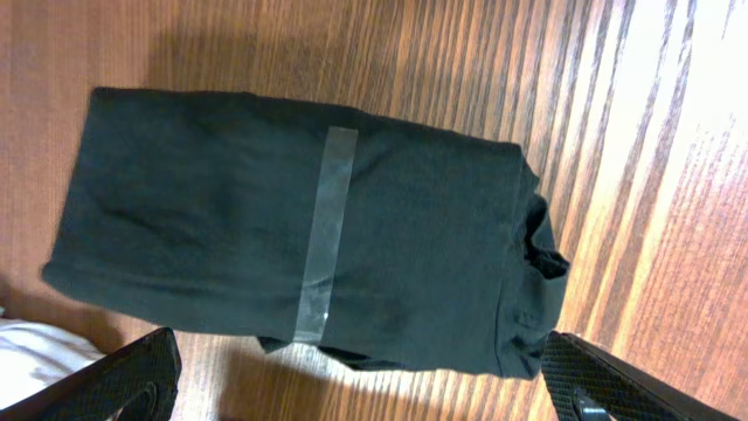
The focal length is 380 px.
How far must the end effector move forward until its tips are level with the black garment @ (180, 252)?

6.2 centimetres

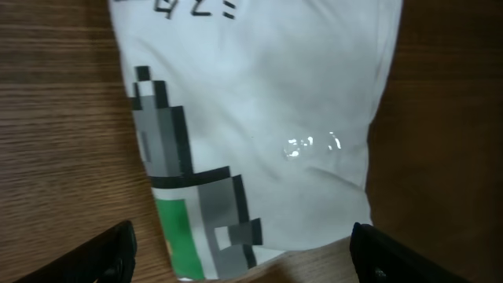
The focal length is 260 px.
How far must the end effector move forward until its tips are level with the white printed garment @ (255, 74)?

6.6 centimetres

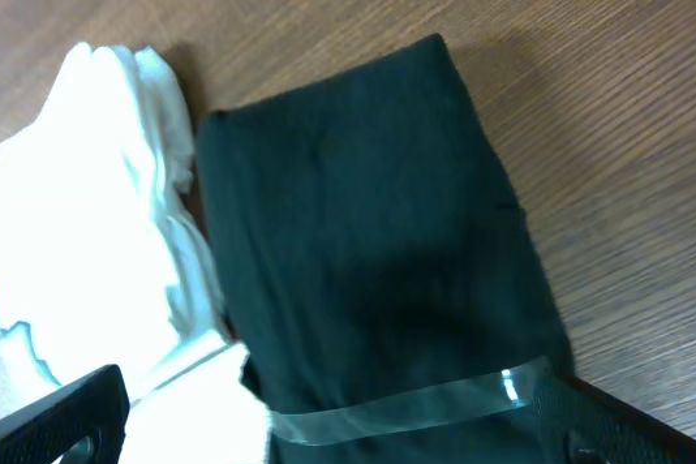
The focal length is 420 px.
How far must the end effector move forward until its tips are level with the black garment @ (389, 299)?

3.9 centimetres

